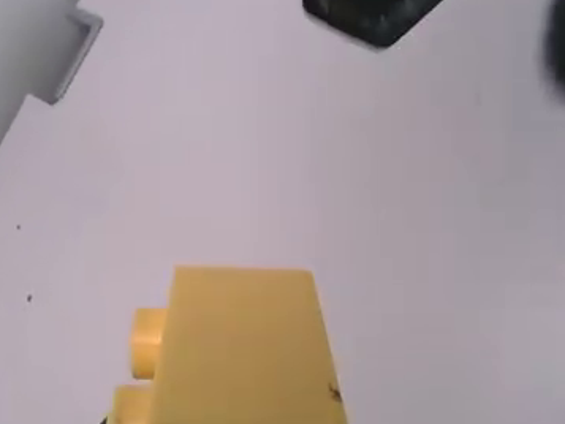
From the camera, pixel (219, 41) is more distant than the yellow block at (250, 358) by 28.6 centimeters.
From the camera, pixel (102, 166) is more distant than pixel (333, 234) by 6.2 centimeters.
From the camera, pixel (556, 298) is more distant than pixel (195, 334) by 19.1 centimeters.
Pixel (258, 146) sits 32.7 centimeters from the camera.
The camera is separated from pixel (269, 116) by 32.9 centimeters.
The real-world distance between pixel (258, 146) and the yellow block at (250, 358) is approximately 26.5 centimeters.
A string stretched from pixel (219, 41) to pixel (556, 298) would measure 21.8 centimeters.
